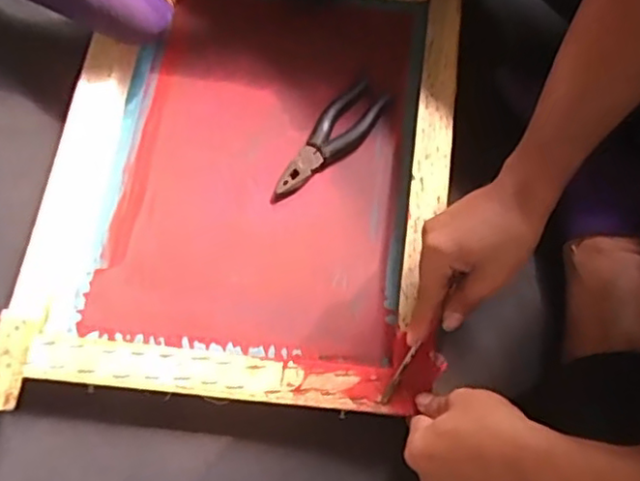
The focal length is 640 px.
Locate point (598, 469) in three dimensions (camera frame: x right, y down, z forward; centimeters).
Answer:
(17.5, 14.3, 38.9)

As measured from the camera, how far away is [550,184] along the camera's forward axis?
464 millimetres

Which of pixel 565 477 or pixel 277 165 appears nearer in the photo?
pixel 565 477

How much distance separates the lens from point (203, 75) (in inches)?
26.43

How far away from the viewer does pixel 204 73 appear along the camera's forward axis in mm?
673

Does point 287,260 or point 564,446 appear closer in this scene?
point 564,446

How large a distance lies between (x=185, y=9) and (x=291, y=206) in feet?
0.746

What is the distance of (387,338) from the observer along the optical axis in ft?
1.954

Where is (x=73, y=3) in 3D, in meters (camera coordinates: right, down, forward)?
(-0.232, -0.226, 0.633)

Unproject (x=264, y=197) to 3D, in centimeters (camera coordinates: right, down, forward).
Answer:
(-5.3, -4.2, 64.1)

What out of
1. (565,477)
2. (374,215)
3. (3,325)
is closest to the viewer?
(565,477)

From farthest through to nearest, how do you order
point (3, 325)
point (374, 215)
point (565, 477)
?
point (374, 215) → point (3, 325) → point (565, 477)

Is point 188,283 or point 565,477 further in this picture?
point 188,283

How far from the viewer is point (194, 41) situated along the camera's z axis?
673 millimetres

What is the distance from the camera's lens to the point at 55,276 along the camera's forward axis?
0.633 m

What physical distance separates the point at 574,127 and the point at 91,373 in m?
0.441

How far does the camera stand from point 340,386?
549 millimetres

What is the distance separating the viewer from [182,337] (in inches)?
23.85

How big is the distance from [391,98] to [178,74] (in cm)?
21.9

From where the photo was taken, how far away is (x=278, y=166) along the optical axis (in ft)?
2.122

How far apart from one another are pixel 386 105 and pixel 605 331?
300 millimetres

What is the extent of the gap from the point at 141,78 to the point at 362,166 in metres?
0.241

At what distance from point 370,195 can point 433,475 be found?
0.277 m
